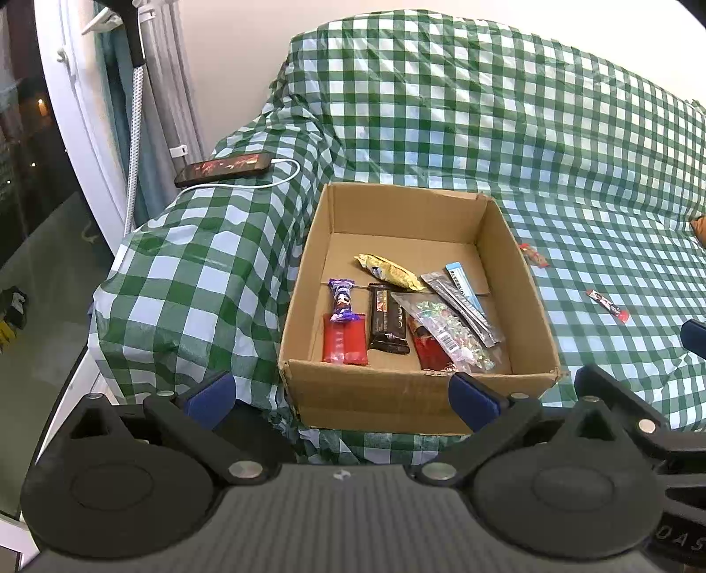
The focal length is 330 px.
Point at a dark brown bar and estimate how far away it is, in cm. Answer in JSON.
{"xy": [389, 325], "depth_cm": 42.0}
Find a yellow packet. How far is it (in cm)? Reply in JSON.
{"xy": [391, 271], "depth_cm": 47.3}
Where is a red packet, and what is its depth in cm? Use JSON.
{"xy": [344, 339], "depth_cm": 41.5}
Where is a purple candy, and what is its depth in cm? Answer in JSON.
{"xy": [343, 301], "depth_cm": 43.3}
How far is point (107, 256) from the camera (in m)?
1.018
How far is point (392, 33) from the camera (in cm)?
58.1
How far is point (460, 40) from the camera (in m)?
0.559
